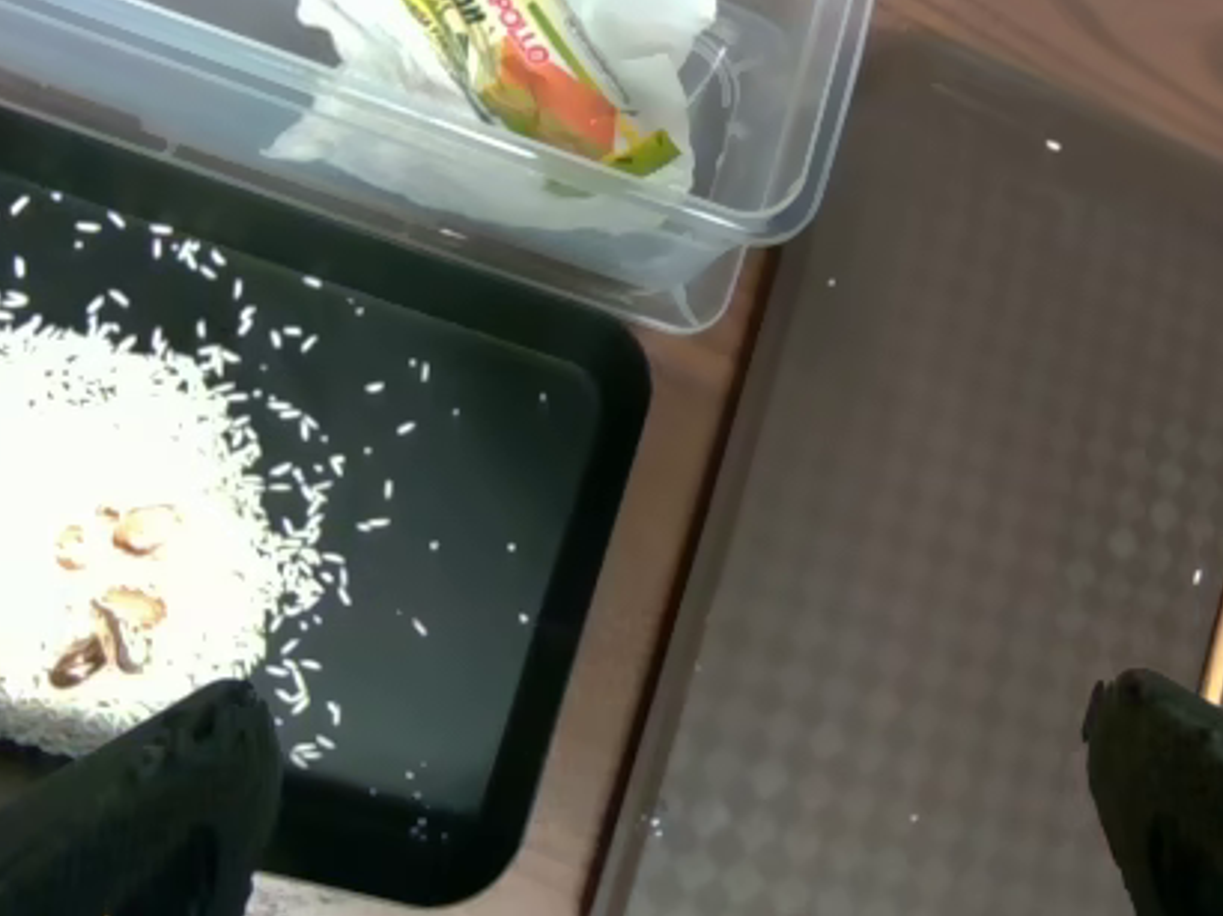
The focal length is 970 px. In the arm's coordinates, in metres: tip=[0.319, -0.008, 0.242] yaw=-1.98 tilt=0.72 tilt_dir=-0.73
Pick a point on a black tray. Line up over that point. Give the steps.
Black tray: at (401, 830)
Where the gripper would land: (476, 635)
Error right in the image: about -0.021 m
Error up in the image: about -0.062 m
Image right, in the arm's axes = (cos(yaw), sin(yaw)) = (cos(-1.98), sin(-1.98)) = (-0.398, -0.917)
Image up, in the arm's axes = (-sin(yaw), cos(yaw)) = (0.917, -0.398)
Move = error right * image right + error up * image up = -0.021 * (-0.398, -0.917) + (-0.062) * (0.917, -0.398) = (-0.048, 0.044) m
Target = tip + move = (0.319, -0.008) + (-0.048, 0.044) = (0.271, 0.036) m
Length of the move = sqrt((-0.048)^2 + 0.044^2) = 0.065 m
Lined up already (within 0.02 m)? 0.065 >= 0.02, so no
